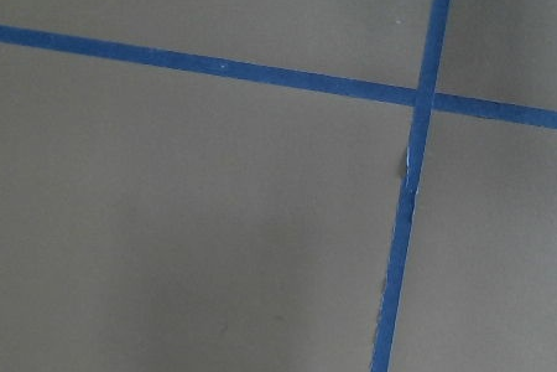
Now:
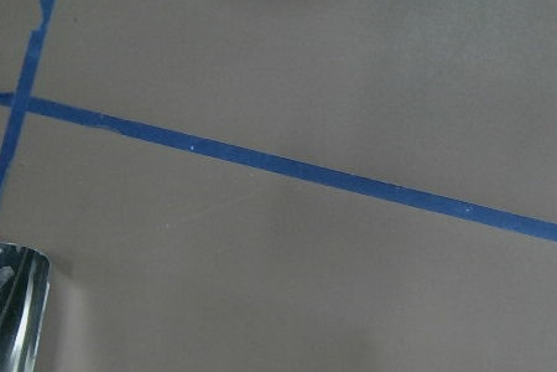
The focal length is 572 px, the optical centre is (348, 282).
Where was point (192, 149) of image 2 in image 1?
out of view
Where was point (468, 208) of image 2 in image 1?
[223, 65]
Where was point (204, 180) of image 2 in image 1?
out of view
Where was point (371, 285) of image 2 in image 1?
[134, 151]
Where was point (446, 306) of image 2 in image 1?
[210, 165]
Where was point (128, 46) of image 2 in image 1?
out of view
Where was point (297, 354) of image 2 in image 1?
[66, 227]
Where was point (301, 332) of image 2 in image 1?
[68, 205]
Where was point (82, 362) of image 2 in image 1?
out of view
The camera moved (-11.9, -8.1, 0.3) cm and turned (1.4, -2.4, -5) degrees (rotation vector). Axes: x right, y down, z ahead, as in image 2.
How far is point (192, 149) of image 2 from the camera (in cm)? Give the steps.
In image 1: out of view, so can't triangulate
Estimated depth ≈ 35.0 cm
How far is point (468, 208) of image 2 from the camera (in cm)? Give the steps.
In image 1: (223, 65)
Lens distortion: small
With the camera's turn undone = (223, 65) rotated by (-1.4, 2.4, 5) degrees = (267, 74)
Disparity in x = 267 − 468 = -201 px
Pixels from centre = 267 − 348 = -81 px
Depth = (focal length × move right − pixels from centre × move ahead) / disparity = (572 × (-11.9) − (-81) × 0.3) / (-201) = (-6806.8 − (-24.3)) / (-201) = -6782.5 / (-201) = 33.7 cm
